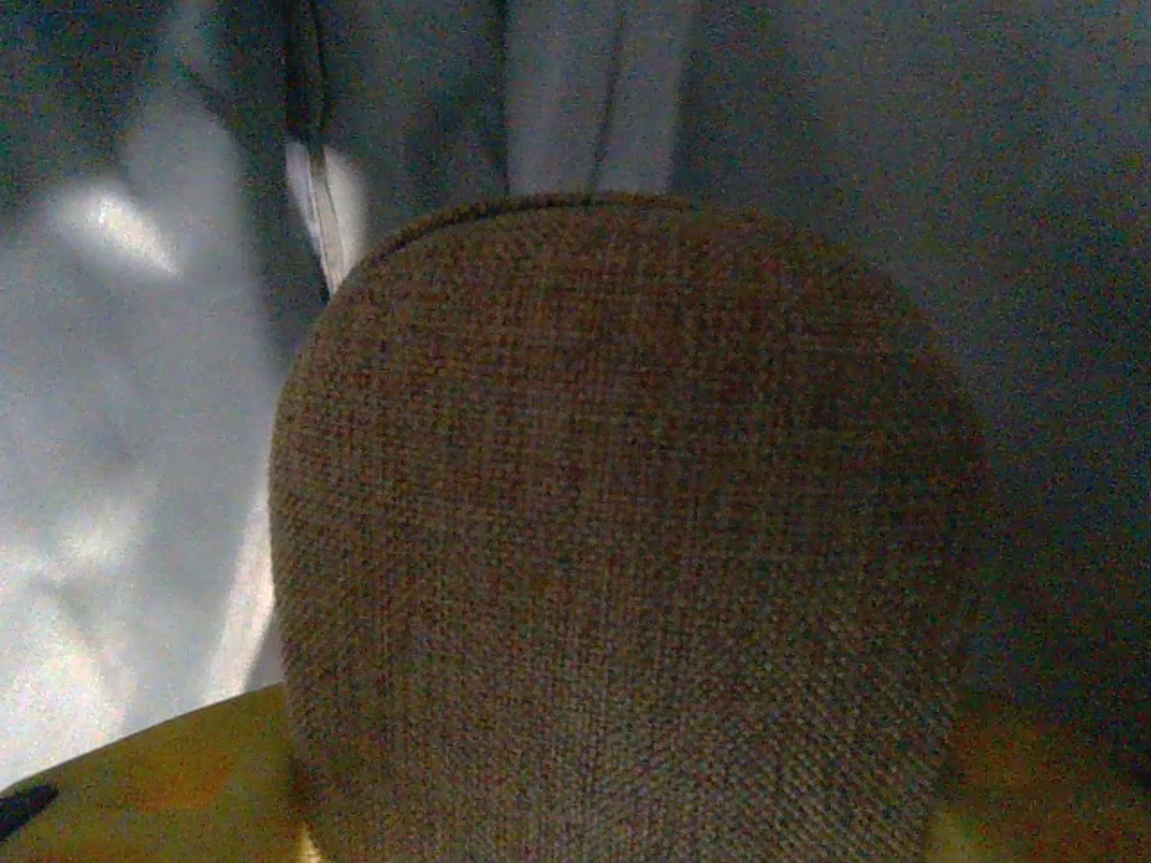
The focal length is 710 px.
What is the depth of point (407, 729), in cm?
6.5
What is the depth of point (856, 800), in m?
0.062
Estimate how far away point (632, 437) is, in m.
0.061
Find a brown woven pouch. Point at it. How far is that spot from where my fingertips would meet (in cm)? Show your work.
Where the fingertips would meet: pixel (589, 698), depth ≈ 9.3 cm
Brown woven pouch: pixel (628, 520), depth ≈ 6.1 cm
Forward = object depth - fingertip depth = 6.1 - 9.3 = -3.2 cm
Right of the fingertips ≈ 0.3 cm
Down from the fingertips ≈ -2.8 cm
Total distance = √(forward² + right² + down²) = √((-3.2)² + 0.3² + (-2.8)²) = 4.3 cm
